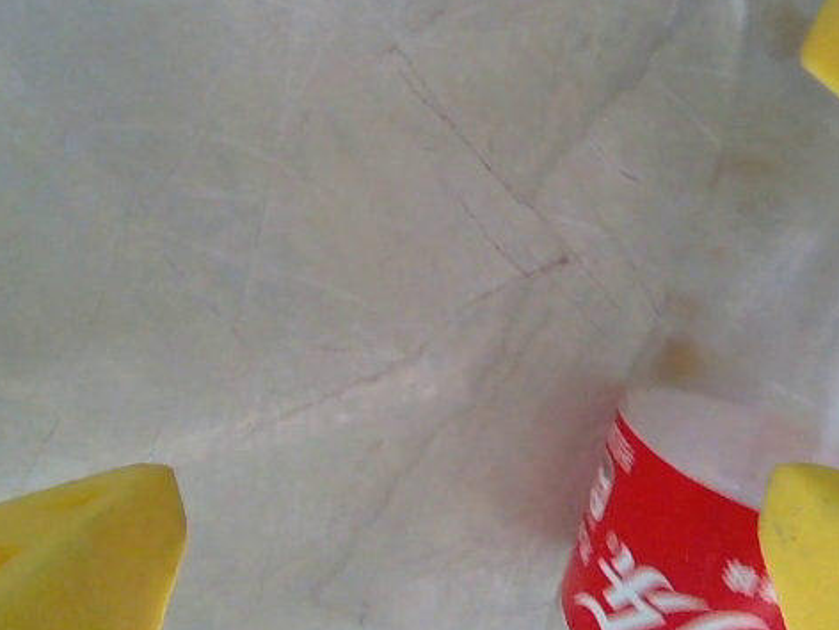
does the tool need to go right to center on the red label
Answer: Yep
Align with the bottle: left or right? Tell me briefly.
Answer: Should be right.
In the wrist cam, what up/down offset separates the end effector's pointing axis from the red label, in cm? A rough figure will do. Tell me briefly.
Answer: Shift 5 cm down to line up.
Need depth of the bottle from the camera. Use cm. A rough figure will do. Tell me briefly.
Answer: That's 19 cm.
